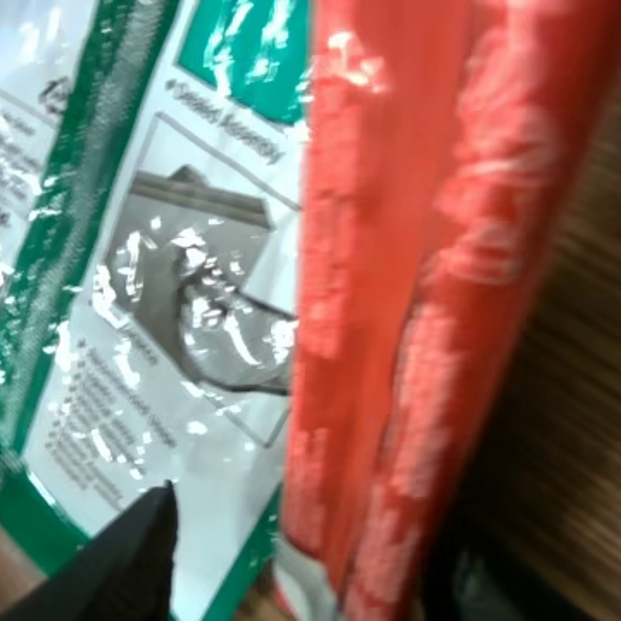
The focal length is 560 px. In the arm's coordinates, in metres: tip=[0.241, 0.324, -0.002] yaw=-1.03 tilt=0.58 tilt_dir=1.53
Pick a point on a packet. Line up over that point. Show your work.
Packet: at (76, 354)
Where the gripper would land: (298, 514)
Error right in the image: about -0.057 m
Error up in the image: about 0.021 m
Image right, in the arm's axes = (cos(yaw), sin(yaw)) = (cos(-1.03), sin(-1.03)) = (0.515, -0.857)
Image up, in the arm's axes = (-sin(yaw), cos(yaw)) = (0.857, 0.515)
Move = error right * image right + error up * image up = -0.057 * (0.515, -0.857) + 0.021 * (0.857, 0.515) = (-0.011, 0.060) m
New position = tip + move = (0.241, 0.324) + (-0.011, 0.060) = (0.230, 0.384) m
Distance to move = sqrt((-0.011)^2 + 0.060^2) = 0.061 m
Lined up to begin with (within 0.02 m)? 0.061 >= 0.02, so no
